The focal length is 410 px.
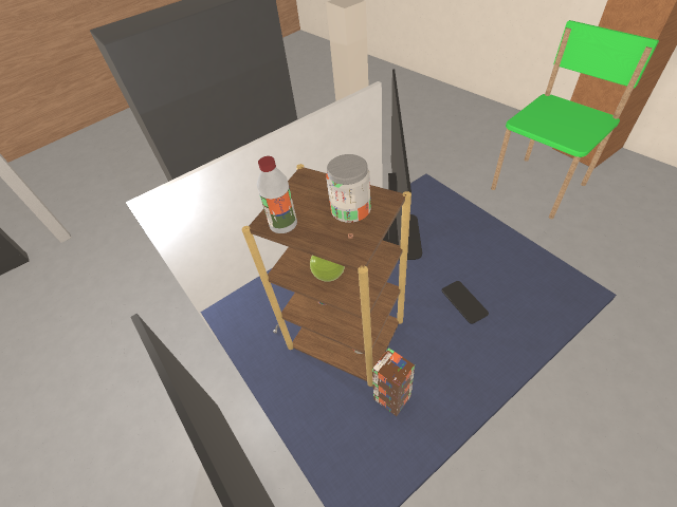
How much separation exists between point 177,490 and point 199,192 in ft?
3.824

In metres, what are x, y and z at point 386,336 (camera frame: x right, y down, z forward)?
(0.146, 0.252, 1.230)

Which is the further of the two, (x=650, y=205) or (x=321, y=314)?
(x=650, y=205)

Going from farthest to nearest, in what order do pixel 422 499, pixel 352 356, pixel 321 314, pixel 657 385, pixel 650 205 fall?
pixel 650 205 > pixel 657 385 > pixel 422 499 > pixel 352 356 > pixel 321 314

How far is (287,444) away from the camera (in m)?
1.065

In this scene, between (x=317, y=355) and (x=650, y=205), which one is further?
(x=650, y=205)

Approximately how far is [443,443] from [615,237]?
5.900 feet

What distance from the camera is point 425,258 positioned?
1424mm

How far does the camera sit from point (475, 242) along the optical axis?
1451mm

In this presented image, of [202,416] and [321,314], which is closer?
[321,314]

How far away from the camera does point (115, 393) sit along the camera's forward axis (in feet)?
6.150

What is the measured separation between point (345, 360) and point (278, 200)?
613 mm

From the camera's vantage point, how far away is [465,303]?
1.282 metres

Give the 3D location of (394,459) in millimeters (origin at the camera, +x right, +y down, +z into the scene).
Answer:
(140, 520, 1018)

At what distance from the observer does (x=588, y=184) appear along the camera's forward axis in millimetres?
2486

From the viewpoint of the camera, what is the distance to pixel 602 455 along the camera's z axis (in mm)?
1539

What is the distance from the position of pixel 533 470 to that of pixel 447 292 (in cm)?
81.9

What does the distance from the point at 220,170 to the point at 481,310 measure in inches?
39.37

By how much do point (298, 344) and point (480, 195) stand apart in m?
1.734

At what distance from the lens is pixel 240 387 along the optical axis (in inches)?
72.49

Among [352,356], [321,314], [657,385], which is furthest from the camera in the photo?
[657,385]

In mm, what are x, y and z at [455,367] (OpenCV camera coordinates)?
(335, 325, 1160)

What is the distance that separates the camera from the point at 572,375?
1.744 metres
